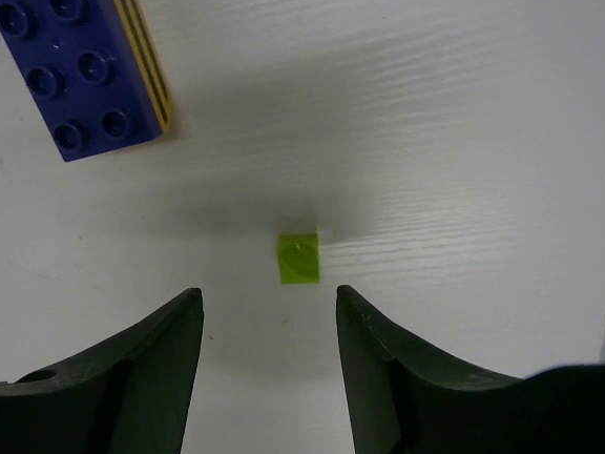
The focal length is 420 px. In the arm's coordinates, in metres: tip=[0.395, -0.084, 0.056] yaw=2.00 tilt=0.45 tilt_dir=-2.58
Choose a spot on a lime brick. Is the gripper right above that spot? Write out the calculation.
Lime brick: at (298, 259)
Going straight down, the gripper lands at: (275, 262)
Offset right in the picture: about 0.010 m
Offset up in the picture: about 0.003 m
Picture right, in the arm's axes = (cos(yaw), sin(yaw)) = (cos(2.00), sin(2.00)) = (-0.416, 0.909)
Picture up, in the arm's axes = (-sin(yaw), cos(yaw)) = (-0.909, -0.416)
Move = offset right * picture right + offset up * picture up = 0.010 * (-0.416, 0.909) + 0.003 * (-0.909, -0.416) = (-0.007, 0.008) m
Target = tip + move = (0.395, -0.084) + (-0.007, 0.008) = (0.388, -0.076) m
Distance to move = sqrt((-0.007)^2 + 0.008^2) = 0.011 m
Lined up (within 0.02 m)? 0.011 < 0.02, so yes
